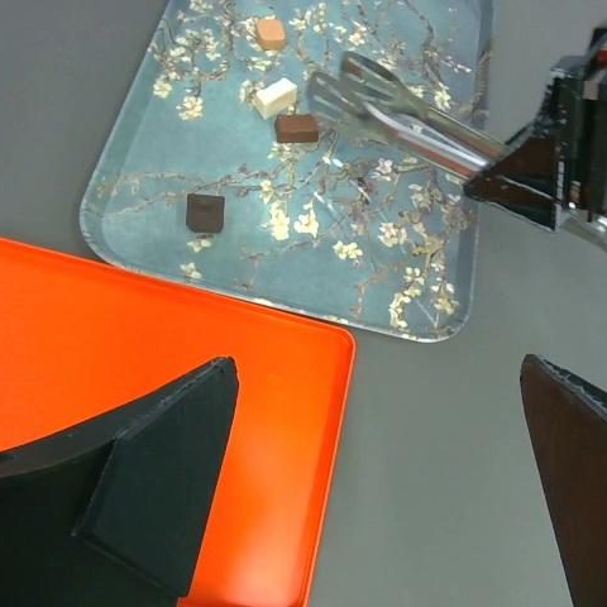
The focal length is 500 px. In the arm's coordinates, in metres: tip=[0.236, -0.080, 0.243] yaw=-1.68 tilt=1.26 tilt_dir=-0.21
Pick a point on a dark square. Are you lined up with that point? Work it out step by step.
Dark square: pixel (206, 209)
Going straight down, the gripper lands at: (286, 444)
Offset right in the image ≈ -0.073 m
Offset up in the image ≈ 0.165 m
Image right, in the arm's axes = (cos(yaw), sin(yaw)) = (cos(-1.68), sin(-1.68)) = (-0.109, -0.994)
Image up, in the arm's axes = (-sin(yaw), cos(yaw)) = (0.994, -0.109)
Move = offset right × image right + offset up × image up = -0.073 × (-0.109, -0.994) + 0.165 × (0.994, -0.109) = (0.172, 0.055) m
New position = tip + move = (0.236, -0.080) + (0.172, 0.055) = (0.408, -0.025) m
Length of the move = √(0.172² + 0.055²) = 0.181 m
Lined up (within 0.02 m)? 0.181 ≥ 0.02, so no
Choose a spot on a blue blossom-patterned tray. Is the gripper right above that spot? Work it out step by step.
Blue blossom-patterned tray: pixel (347, 233)
Going straight down, the gripper lands at: (286, 444)
Offset right in the image ≈ 0.037 m
Offset up in the image ≈ 0.172 m
Image right, in the arm's axes = (cos(yaw), sin(yaw)) = (cos(-1.68), sin(-1.68)) = (-0.109, -0.994)
Image up, in the arm's axes = (-sin(yaw), cos(yaw)) = (0.994, -0.109)
Move = offset right × image right + offset up × image up = 0.037 × (-0.109, -0.994) + 0.172 × (0.994, -0.109) = (0.167, -0.056) m
New position = tip + move = (0.236, -0.080) + (0.167, -0.056) = (0.403, -0.136) m
Length of the move = √(0.167² + (-0.056)²) = 0.176 m
Lined up (within 0.02 m)? 0.176 ≥ 0.02, so no
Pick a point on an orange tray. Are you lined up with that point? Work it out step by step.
Orange tray: pixel (82, 335)
Going straight down, the gripper lands at: (286, 444)
Offset right in the image ≈ -0.143 m
Offset up in the image ≈ 0.066 m
Image right, in the arm's axes = (cos(yaw), sin(yaw)) = (cos(-1.68), sin(-1.68)) = (-0.109, -0.994)
Image up, in the arm's axes = (-sin(yaw), cos(yaw)) = (0.994, -0.109)
Move = offset right × image right + offset up × image up = -0.143 × (-0.109, -0.994) + 0.066 × (0.994, -0.109) = (0.081, 0.135) m
New position = tip + move = (0.236, -0.080) + (0.081, 0.135) = (0.317, 0.055) m
Length of the move = √(0.081² + 0.135²) = 0.157 m
Lined up (within 0.02 m)? 0.157 ≥ 0.02, so no
